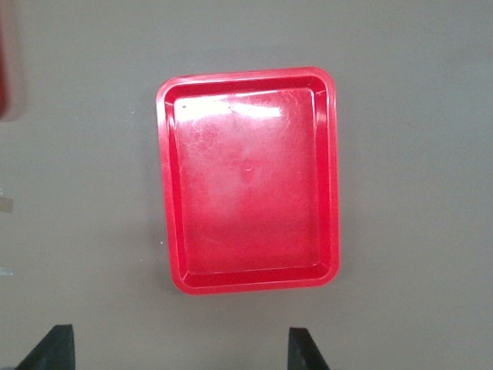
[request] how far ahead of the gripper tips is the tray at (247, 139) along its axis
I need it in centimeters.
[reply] About 42.0 centimeters, forward only.
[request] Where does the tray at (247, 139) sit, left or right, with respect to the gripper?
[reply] The answer is right.
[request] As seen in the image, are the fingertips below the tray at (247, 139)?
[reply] Yes.
